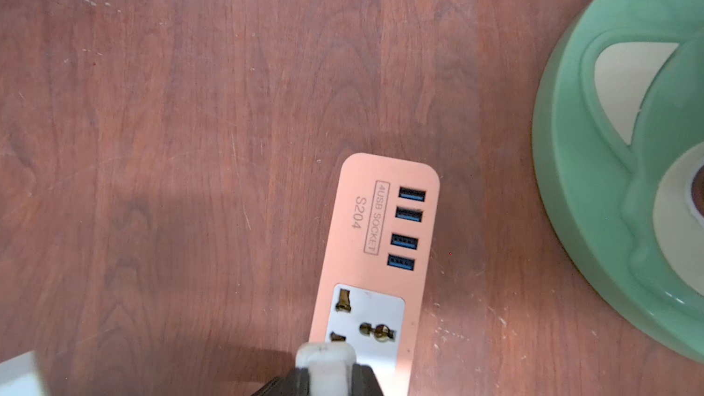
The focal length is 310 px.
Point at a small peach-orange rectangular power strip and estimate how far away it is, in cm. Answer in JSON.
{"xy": [367, 313], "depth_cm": 17.9}
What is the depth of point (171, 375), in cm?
18.7
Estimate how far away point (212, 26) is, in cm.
22.2
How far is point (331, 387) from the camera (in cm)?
8.0
